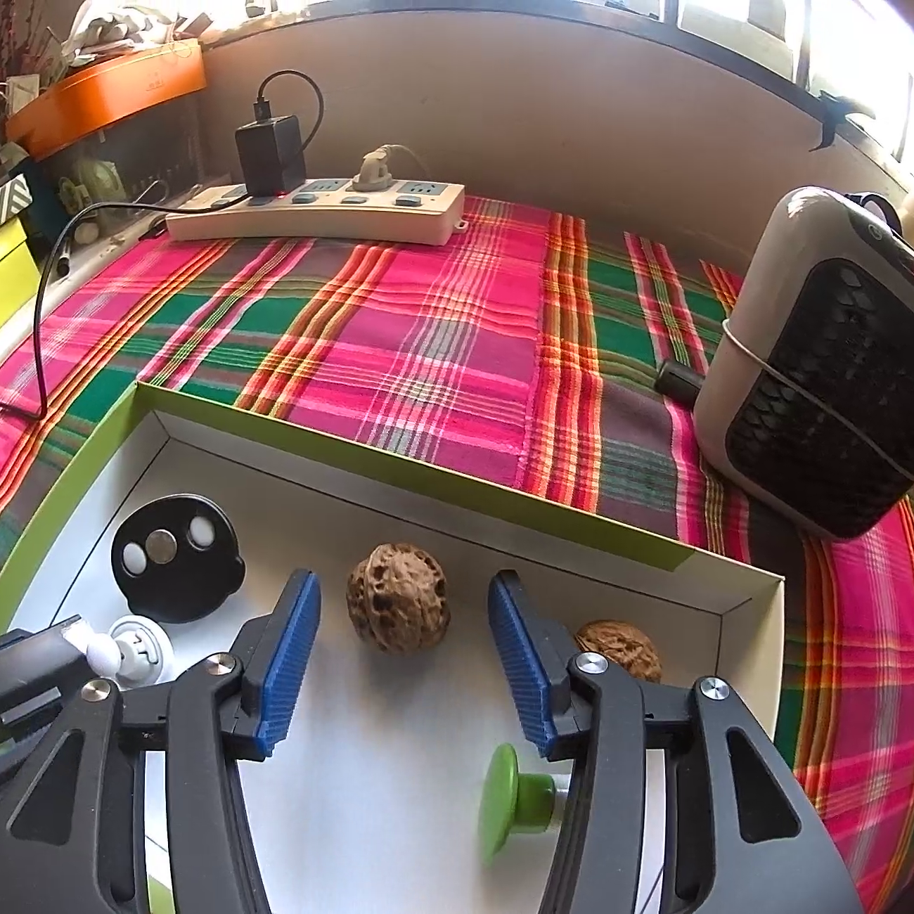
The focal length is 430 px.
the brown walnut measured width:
2.7 centimetres.
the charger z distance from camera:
25.7 centimetres.
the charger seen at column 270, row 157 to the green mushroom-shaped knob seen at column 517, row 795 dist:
38.5 centimetres.
